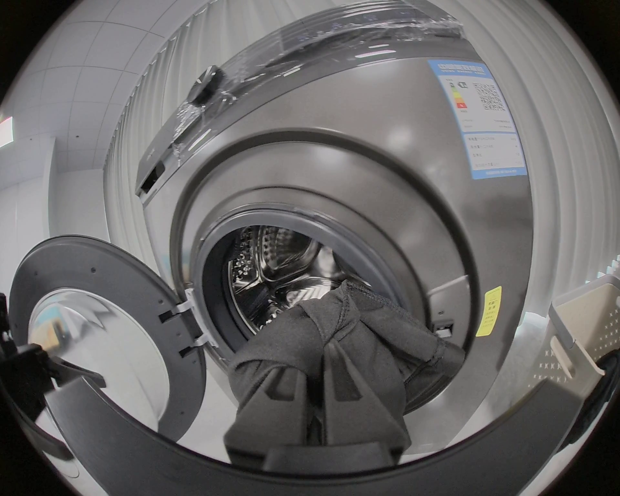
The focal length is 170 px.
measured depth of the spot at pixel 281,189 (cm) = 15.7
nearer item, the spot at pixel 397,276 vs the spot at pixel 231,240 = spot at pixel 397,276
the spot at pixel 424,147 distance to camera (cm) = 9.9
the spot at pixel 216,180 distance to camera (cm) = 18.1
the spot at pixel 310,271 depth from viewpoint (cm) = 49.0
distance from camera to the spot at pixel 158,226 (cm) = 25.0
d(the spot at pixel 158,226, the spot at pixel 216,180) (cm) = 19.3
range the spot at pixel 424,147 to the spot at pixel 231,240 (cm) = 26.3
